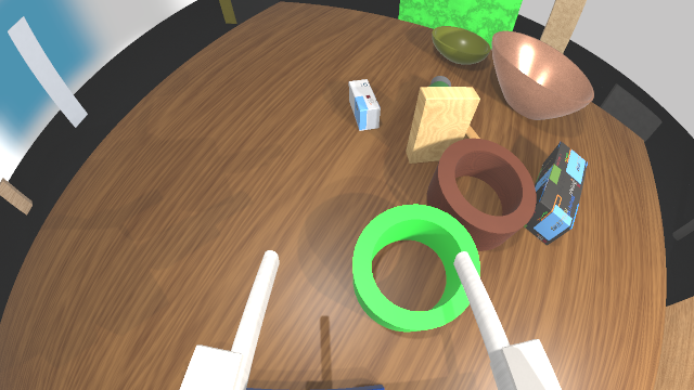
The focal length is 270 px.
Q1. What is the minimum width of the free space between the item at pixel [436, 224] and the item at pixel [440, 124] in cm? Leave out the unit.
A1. 8

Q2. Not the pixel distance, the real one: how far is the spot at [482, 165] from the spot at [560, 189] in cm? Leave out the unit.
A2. 10

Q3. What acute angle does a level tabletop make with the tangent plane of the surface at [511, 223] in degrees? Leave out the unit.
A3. 1

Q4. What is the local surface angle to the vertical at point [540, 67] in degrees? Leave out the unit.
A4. 31

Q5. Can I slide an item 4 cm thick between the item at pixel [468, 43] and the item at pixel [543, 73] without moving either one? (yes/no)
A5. no

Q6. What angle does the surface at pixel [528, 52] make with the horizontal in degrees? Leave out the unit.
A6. 65

